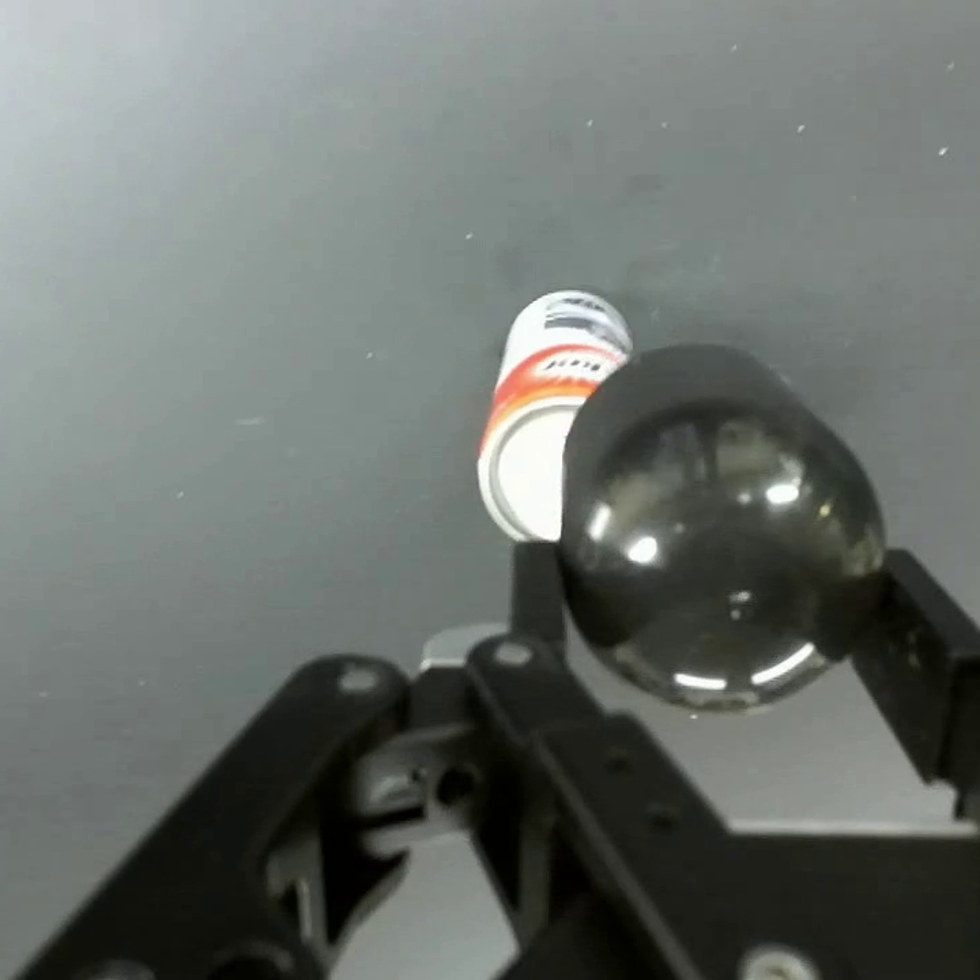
Query: If I'm looking through this camera, how far away is the can (m)? No need to be exact. Use a full sentence.
Result: The can lies at roughly 0.31m from the camera.
Query: What's the depth of the lid in this frame (m)? No need to be exact. Use a full sentence.
Result: The lid is at a depth of 0.14m.
Query: How wide must the gripper open to fit around the lid (m)? No need to be exact. Use a full sentence.
Result: From the image, the width of the lid is estimated at 0.06m.
